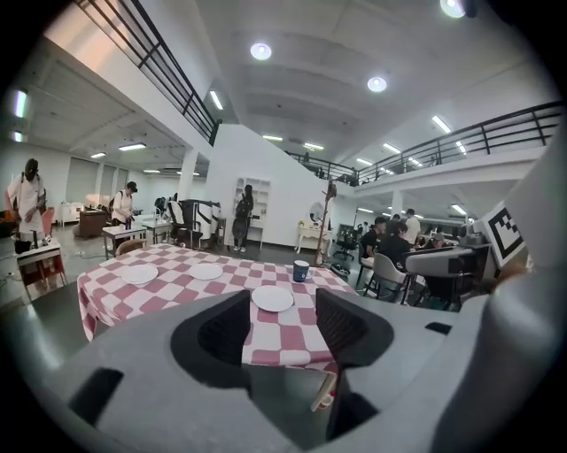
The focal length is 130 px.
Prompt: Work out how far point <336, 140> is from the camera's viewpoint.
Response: 630.5 centimetres

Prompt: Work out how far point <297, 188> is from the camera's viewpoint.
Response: 395.7 centimetres

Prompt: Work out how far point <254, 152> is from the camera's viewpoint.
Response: 369.5 centimetres

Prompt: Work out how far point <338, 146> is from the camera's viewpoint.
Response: 677.5 centimetres

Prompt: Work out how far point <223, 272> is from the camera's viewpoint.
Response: 59.3 centimetres

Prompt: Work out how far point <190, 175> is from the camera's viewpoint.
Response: 288.0 centimetres

